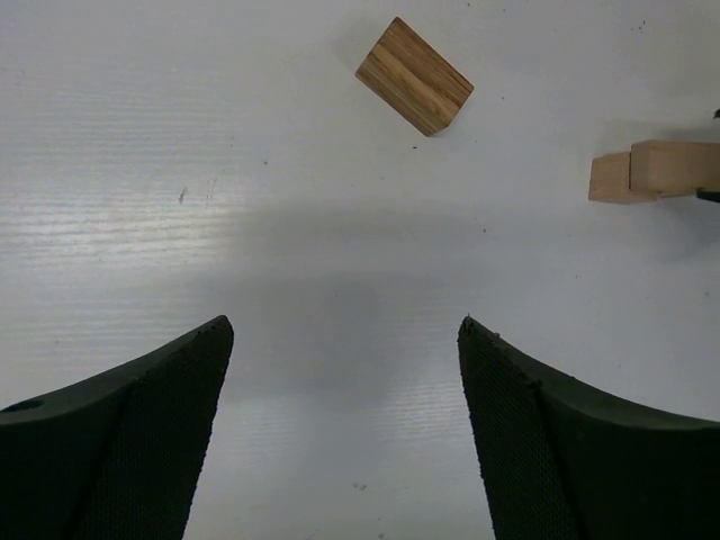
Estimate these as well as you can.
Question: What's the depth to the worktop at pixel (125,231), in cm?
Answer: approximately 24.0 centimetres

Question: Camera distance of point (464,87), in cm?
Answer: approximately 25.2 centimetres

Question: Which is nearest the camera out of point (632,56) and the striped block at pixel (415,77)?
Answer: the striped block at pixel (415,77)

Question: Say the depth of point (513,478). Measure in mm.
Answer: approximately 96 millimetres

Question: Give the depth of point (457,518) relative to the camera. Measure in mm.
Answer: approximately 306 millimetres

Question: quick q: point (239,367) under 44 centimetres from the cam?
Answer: yes

